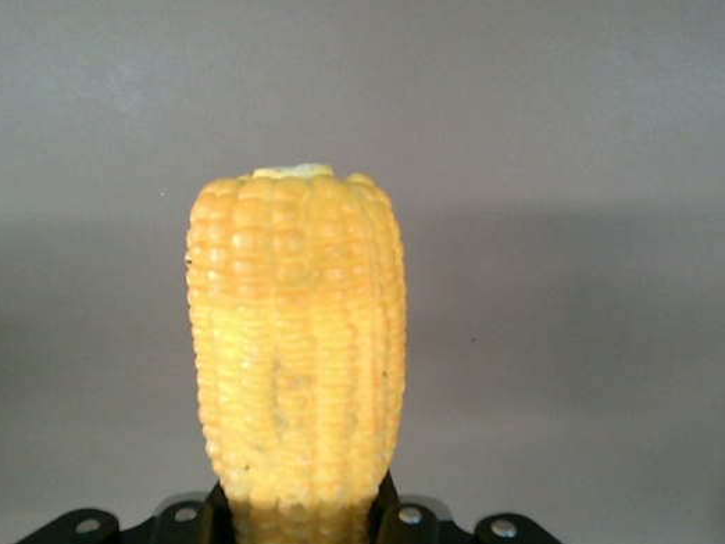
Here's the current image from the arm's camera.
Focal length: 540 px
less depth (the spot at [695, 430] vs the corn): corn
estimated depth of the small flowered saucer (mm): Not in frame
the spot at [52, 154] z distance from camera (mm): 408
